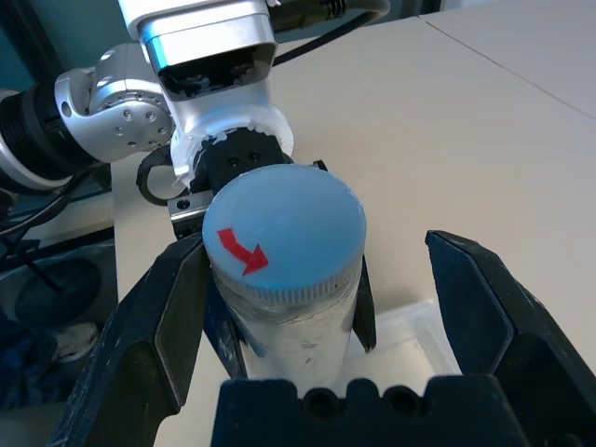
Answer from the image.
closer to camera: the spot at (x=264, y=196) or the spot at (x=425, y=181)? Closer: the spot at (x=264, y=196)
Which is farther from the spot the photo was taken from, the spot at (x=269, y=142) or the spot at (x=101, y=362)? The spot at (x=269, y=142) is more distant.
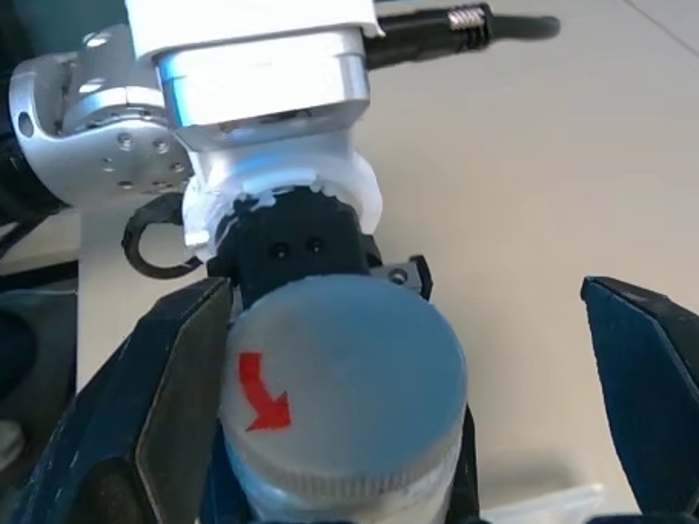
closer to camera: the spot at (x=397, y=431) or the spot at (x=544, y=162)? Closer: the spot at (x=397, y=431)
Which is farther from the spot the photo was taken from, the spot at (x=295, y=298) or the spot at (x=627, y=145)? The spot at (x=627, y=145) is more distant.
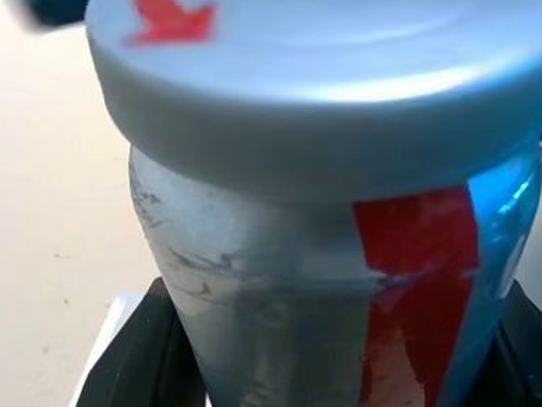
Which is farther from the spot the photo was taken from, the spot at (x=252, y=396) or the spot at (x=403, y=230)? The spot at (x=252, y=396) is more distant.
